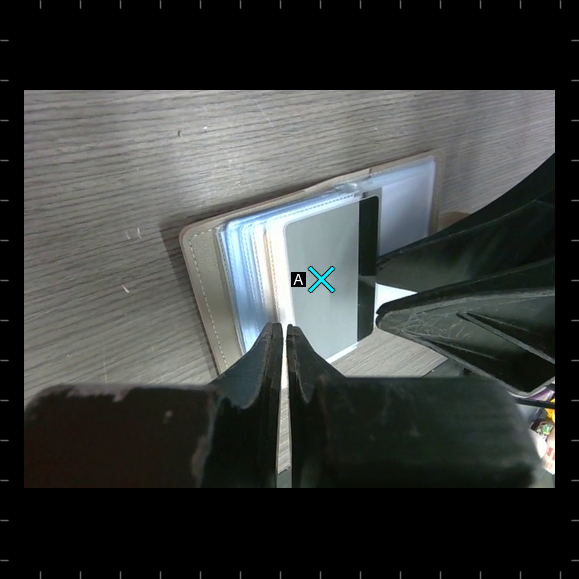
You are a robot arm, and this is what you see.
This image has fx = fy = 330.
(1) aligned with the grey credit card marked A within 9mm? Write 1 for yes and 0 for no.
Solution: 0
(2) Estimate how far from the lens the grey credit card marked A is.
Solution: ~162mm
